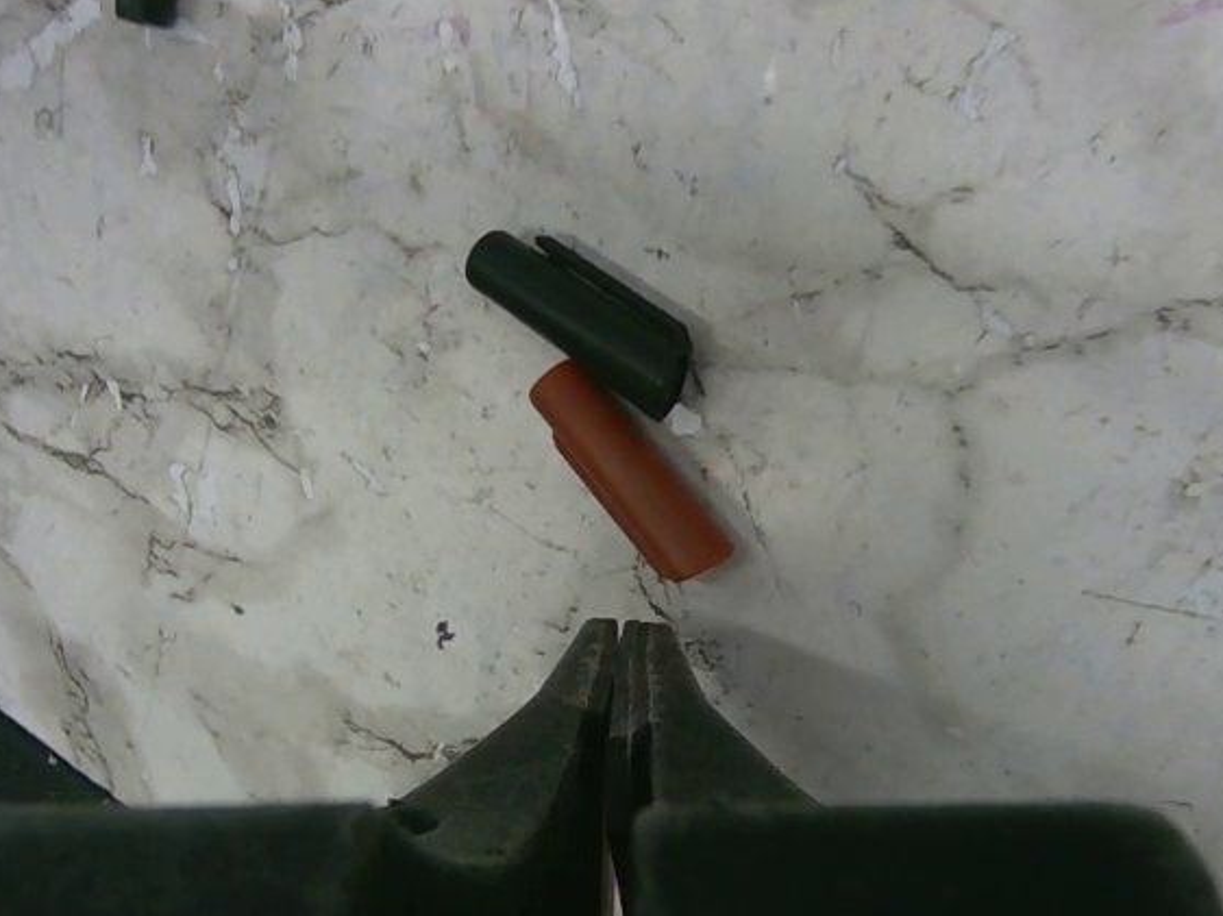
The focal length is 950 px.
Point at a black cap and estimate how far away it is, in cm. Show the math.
Pixel: (558, 292)
Edge pixels: (559, 347), (608, 275)
Apparent size = √((608 - 559)² + (347 - 275)²) = 87 px
Physical size ≈ 1.4 cm
Distance from the camera = focal length · physical size / apparent size = 950 · 1.4 / 87 = 15.3 cm
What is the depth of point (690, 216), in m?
0.149
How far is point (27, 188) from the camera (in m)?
0.203
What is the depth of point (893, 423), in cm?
14.4
